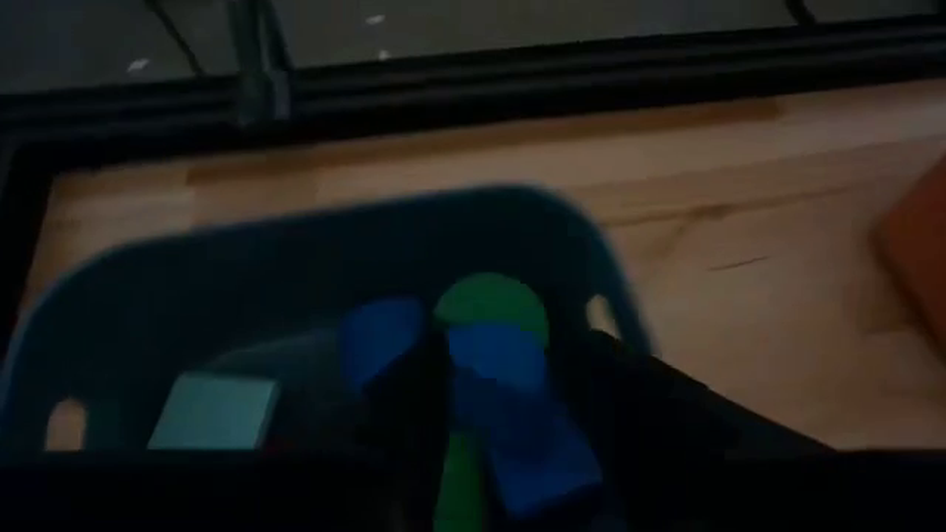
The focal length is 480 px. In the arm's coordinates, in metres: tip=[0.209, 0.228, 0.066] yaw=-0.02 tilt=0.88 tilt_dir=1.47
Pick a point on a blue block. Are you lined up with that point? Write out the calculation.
Blue block: at (518, 435)
Going straight down, the gripper lands at: (508, 378)
Offset right in the image ≈ 0.004 m
Offset up in the image ≈ -0.011 m
Image right, in the arm's axes = (cos(yaw), sin(yaw)) = (cos(-0.02), sin(-0.02)) = (1.000, -0.020)
Image up, in the arm's axes = (-sin(yaw), cos(yaw)) = (0.020, 1.000)
Move = offset right · image right + offset up · image up = 0.004 · (1.000, -0.020) + (-0.011) · (0.020, 1.000) = (0.004, -0.011) m
New position = tip + move = (0.209, 0.228) + (0.004, -0.011) = (0.213, 0.217) m
Distance to move = √(0.004² + (-0.011)²) = 0.012 m
Lined up (within 0.02 m)? 0.012 < 0.02, so yes
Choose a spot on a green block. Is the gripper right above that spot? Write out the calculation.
Green block: at (491, 305)
Going straight down, the gripper lands at: (508, 378)
Offset right in the image ≈ -0.003 m
Offset up in the image ≈ 0.028 m
Image right, in the arm's axes = (cos(yaw), sin(yaw)) = (cos(-0.02), sin(-0.02)) = (1.000, -0.020)
Image up, in the arm's axes = (-sin(yaw), cos(yaw)) = (0.020, 1.000)
Move = offset right · image right + offset up · image up = -0.003 · (1.000, -0.020) + 0.028 · (0.020, 1.000) = (-0.002, 0.028) m
New position = tip + move = (0.209, 0.228) + (-0.002, 0.028) = (0.207, 0.256) m
Distance to move = √((-0.002)² + 0.028²) = 0.028 m
Lined up (within 0.02 m)? 0.028 ≥ 0.02, so no
